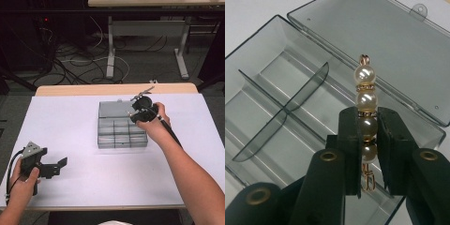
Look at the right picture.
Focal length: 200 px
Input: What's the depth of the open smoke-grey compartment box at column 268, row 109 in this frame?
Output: 20.8 cm
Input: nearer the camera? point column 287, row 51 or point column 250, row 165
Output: point column 250, row 165
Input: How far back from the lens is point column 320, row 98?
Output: 20.8 cm
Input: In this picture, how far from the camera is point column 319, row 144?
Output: 19.2 cm
